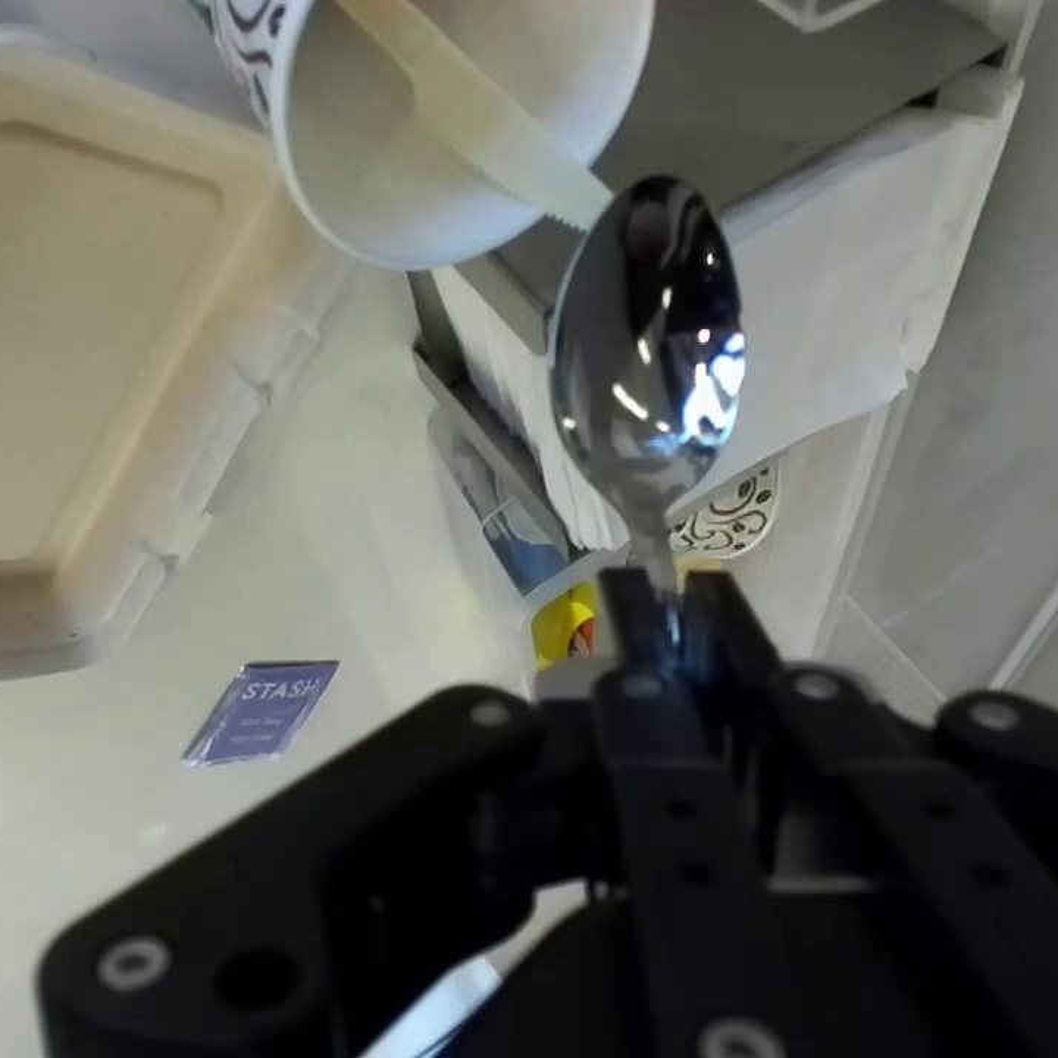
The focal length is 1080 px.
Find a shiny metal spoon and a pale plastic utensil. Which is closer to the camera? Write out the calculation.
Shiny metal spoon: pixel (645, 346), depth: about 17.9 cm
Pale plastic utensil: pixel (500, 141), depth: about 24.8 cm
Compare the depths: 17.9 < 24.8
Closer: shiny metal spoon
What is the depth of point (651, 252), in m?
0.177
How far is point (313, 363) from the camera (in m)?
0.417
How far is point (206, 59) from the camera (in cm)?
30.1
